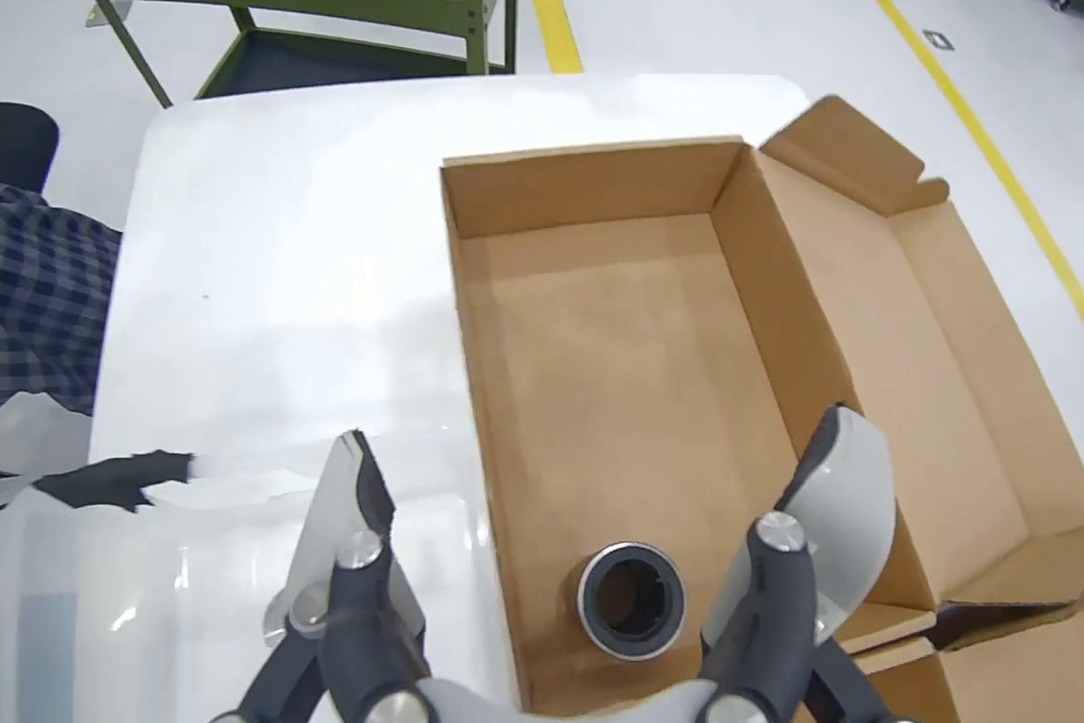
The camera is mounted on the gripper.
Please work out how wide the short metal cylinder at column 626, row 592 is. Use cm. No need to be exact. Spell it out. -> five centimetres
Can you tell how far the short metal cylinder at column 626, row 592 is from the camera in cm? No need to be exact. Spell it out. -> twenty-four centimetres
